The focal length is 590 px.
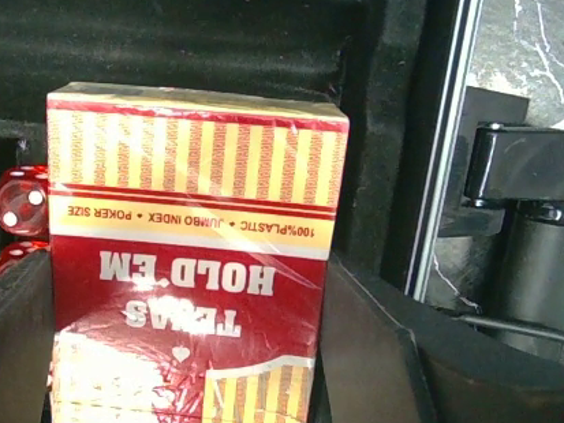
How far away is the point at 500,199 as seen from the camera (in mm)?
154

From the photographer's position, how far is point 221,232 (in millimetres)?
128

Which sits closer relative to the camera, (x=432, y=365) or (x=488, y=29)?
(x=432, y=365)

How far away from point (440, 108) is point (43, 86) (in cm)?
11.1

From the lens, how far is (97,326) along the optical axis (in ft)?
0.44

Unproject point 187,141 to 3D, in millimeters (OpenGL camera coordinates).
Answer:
(-19, 14, -119)

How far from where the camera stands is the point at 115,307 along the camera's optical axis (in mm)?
133

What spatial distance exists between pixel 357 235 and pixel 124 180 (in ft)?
0.20

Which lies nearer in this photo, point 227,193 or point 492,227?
point 227,193

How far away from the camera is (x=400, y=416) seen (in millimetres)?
92

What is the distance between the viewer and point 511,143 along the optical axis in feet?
0.50

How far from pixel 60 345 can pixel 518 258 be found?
129 mm

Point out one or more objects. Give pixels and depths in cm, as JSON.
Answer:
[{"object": "card box", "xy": [193, 265], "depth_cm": 13.1}]

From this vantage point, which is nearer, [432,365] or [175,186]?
[432,365]

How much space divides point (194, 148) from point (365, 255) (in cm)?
5.5

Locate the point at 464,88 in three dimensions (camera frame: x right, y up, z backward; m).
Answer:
(0.039, 0.027, -0.135)

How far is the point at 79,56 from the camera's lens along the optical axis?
6.55 inches

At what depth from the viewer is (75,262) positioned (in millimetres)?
128
